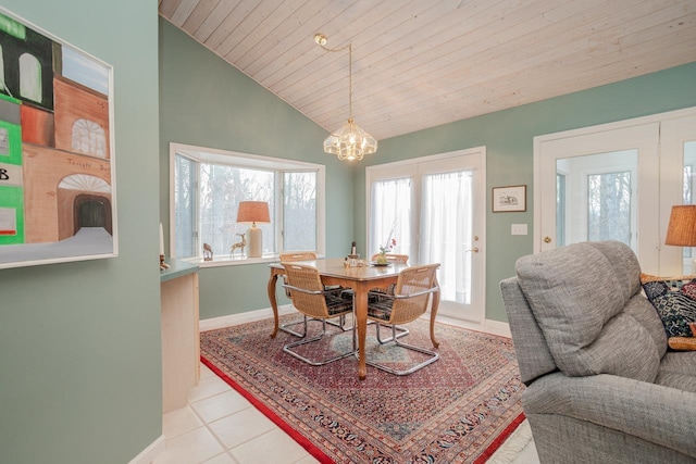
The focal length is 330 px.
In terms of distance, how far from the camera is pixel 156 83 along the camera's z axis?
159cm

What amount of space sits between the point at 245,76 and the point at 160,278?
3117mm

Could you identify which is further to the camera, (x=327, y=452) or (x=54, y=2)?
(x=327, y=452)

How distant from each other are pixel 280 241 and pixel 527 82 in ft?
11.3

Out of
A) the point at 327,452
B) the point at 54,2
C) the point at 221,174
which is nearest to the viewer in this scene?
the point at 54,2

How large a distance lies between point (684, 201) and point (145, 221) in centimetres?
368

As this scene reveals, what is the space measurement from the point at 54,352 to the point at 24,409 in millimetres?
181

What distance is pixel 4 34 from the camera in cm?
94

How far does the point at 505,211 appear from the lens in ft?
11.5

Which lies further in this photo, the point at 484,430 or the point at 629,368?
the point at 484,430

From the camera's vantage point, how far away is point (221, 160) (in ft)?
13.1

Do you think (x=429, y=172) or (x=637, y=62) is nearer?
(x=637, y=62)

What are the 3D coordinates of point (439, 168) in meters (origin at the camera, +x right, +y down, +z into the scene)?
(1.16, -0.79, 4.09)

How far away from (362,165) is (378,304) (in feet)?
8.97

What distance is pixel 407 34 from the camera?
276cm

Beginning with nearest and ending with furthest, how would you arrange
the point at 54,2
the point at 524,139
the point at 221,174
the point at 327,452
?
the point at 54,2 < the point at 327,452 < the point at 524,139 < the point at 221,174

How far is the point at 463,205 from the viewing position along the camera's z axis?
3.91 meters

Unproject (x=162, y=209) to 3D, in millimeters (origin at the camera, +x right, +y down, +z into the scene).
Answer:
(-1905, -235, 3342)

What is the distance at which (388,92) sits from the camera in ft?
11.8

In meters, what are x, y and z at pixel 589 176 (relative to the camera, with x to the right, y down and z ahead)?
(2.22, -0.51, 2.99)

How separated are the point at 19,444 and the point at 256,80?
154 inches

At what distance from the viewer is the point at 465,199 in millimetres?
3887

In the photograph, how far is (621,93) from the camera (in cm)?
277
